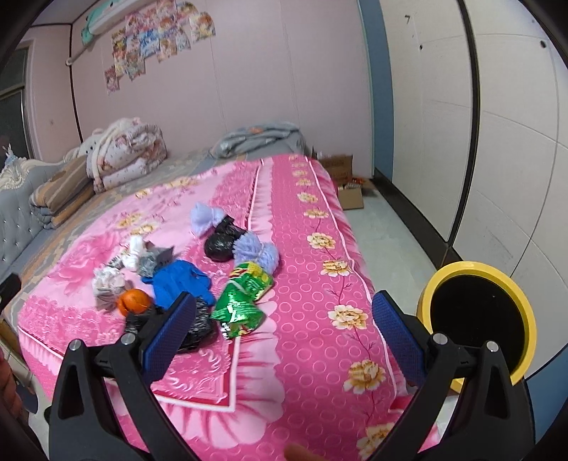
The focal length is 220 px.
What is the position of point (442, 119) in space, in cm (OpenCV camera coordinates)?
(70.8, -50.2, 69.9)

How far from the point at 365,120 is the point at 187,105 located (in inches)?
58.58

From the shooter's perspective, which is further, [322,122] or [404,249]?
[322,122]

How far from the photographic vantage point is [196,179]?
0.83 meters

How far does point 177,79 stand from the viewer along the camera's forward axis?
132.6 centimetres

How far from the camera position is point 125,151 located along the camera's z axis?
44.67 inches

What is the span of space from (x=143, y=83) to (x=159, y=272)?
1.99 metres

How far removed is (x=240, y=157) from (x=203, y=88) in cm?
87.5

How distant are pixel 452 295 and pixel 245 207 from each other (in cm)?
51.0

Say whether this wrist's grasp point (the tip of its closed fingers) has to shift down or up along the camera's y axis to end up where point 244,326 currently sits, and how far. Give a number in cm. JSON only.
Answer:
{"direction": "down", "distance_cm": 7.5}

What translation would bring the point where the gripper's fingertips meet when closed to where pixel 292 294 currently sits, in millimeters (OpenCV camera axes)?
(8, 48, 153)

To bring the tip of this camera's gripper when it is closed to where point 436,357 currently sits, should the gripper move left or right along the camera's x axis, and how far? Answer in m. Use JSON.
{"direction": "right", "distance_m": 0.051}

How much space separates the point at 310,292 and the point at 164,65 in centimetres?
205.2

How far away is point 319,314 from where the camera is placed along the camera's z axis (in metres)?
0.26

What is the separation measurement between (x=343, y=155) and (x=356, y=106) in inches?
18.74

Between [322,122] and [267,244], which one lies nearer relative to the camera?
[267,244]

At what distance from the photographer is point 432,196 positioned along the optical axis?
93.9 centimetres

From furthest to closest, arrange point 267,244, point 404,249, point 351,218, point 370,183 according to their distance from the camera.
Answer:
point 370,183 → point 351,218 → point 404,249 → point 267,244

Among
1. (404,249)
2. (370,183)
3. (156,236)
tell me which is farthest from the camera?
(370,183)

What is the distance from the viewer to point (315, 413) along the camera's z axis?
0.15m

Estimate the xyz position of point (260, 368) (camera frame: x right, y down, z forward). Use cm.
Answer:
(-2.7, 14.2, 19.2)

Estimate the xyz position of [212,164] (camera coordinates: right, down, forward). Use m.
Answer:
(-0.415, -0.375, 1.146)

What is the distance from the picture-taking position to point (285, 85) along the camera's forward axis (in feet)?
4.63

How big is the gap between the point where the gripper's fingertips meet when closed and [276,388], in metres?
0.13

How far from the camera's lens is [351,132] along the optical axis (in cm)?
161.4

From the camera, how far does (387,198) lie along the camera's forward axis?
1.58 m

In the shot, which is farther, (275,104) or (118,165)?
(275,104)
